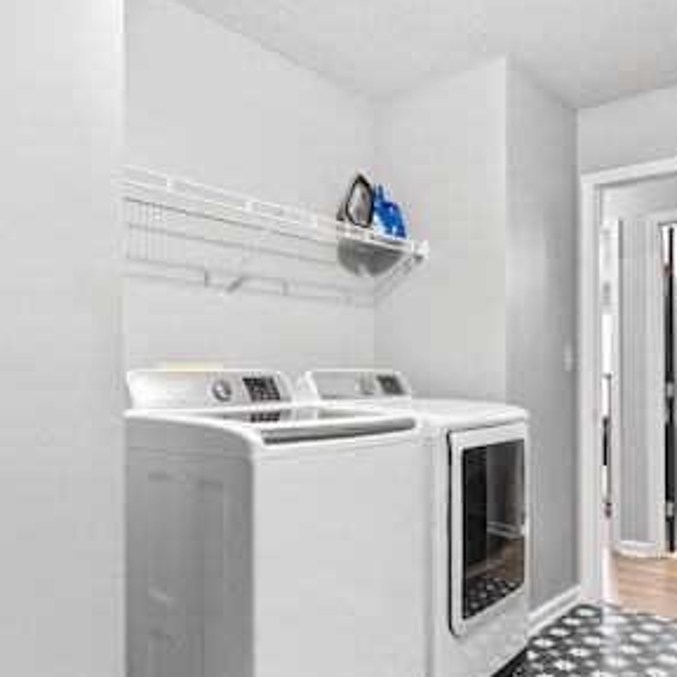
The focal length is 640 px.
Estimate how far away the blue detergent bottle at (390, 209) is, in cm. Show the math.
Endpoints: (384, 187), (384, 235)
True size ≈ 21.5 cm
Apparent size = 235 - 187 = 48 px
Distance = focal length * true size / apparent size = 640 * 21.5 / 48 = 286.7 cm
